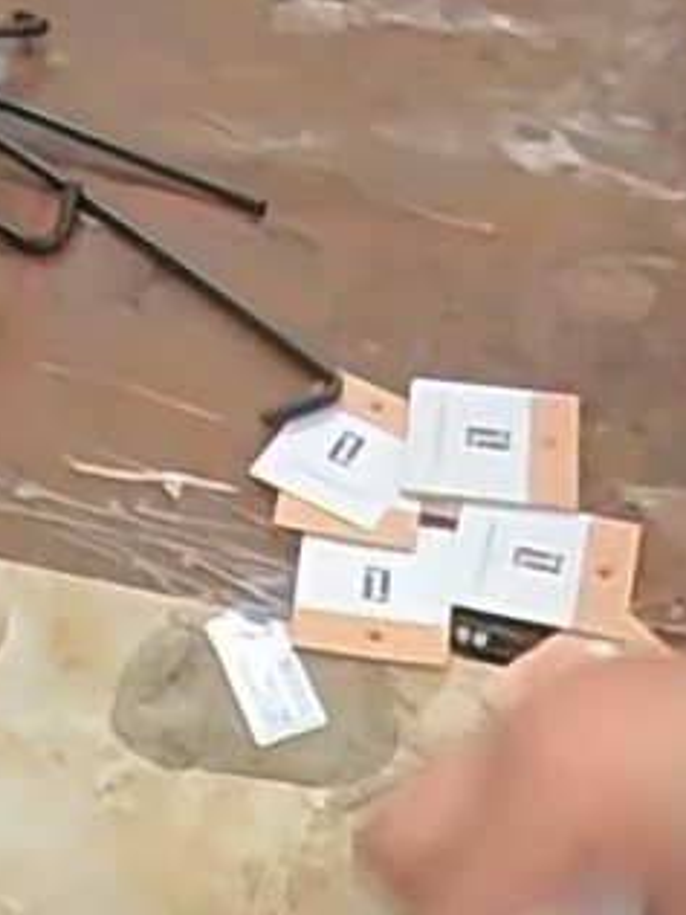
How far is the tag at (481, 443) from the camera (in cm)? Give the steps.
Opposite edges: (403, 443), (580, 443)
True size ≈ 5.4 cm
Size in pixels = 580 - 403 = 177 px
Focal length ≈ 1640 px
Depth = focal length * true size / size in pixels = 1640 * 5.4 / 177 = 50.0 cm
